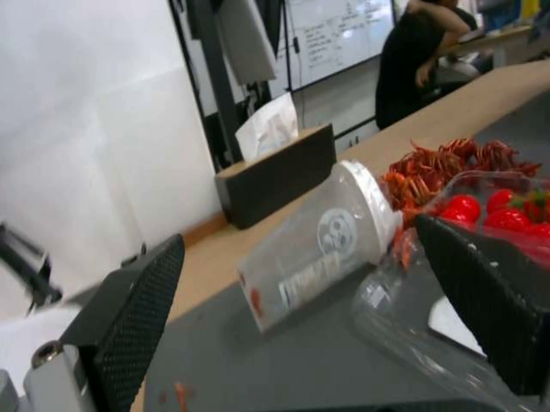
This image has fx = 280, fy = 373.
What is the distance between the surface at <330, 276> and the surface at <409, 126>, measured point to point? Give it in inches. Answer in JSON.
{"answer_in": 20.0}

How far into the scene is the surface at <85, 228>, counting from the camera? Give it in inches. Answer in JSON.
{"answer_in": 19.7}

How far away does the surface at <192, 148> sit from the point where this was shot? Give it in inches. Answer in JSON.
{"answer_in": 19.9}

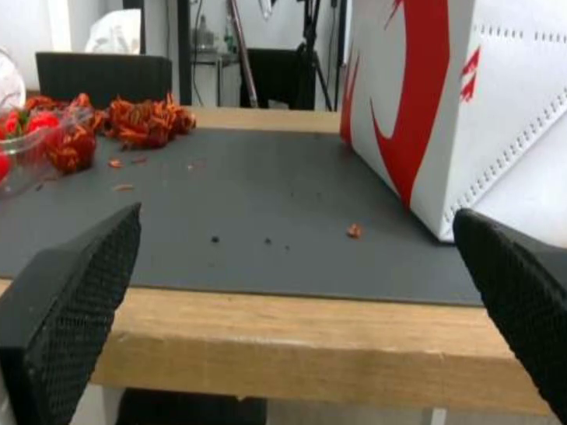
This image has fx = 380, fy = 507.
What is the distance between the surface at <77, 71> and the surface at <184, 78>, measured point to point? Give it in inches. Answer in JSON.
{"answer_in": 27.2}

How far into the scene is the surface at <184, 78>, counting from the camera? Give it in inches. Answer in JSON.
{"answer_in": 53.0}

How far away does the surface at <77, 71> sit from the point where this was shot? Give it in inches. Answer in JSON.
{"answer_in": 26.7}

